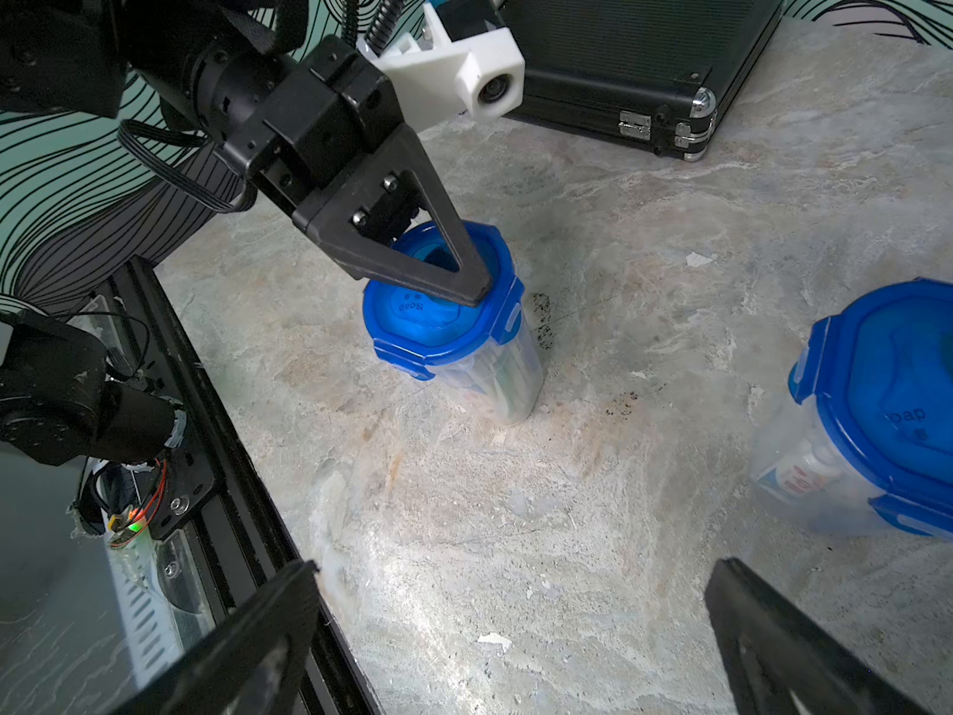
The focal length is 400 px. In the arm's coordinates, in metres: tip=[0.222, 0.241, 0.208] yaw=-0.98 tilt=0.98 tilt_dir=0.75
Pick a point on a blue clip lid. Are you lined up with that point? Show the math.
Blue clip lid: pixel (932, 370)
Where the gripper would land if lowered straight down: (576, 585)
Gap right in the image ≈ 0.148 m
Gap up in the image ≈ 0.066 m
Image right, in the arm's axes = (cos(yaw), sin(yaw)) = (cos(-0.98), sin(-0.98)) = (0.557, -0.830)
Image up, in the arm's axes = (-sin(yaw), cos(yaw)) = (0.830, 0.557)
Move = gap right × image right + gap up × image up = 0.148 × (0.557, -0.830) + 0.066 × (0.830, 0.557) = (0.137, -0.086) m
Target = tip + move = (0.222, 0.241) + (0.137, -0.086) = (0.359, 0.155) m
Distance to move = √(0.137² + (-0.086)²) = 0.162 m
Lined up (within 0.02 m)? 0.162 ≥ 0.02, so no
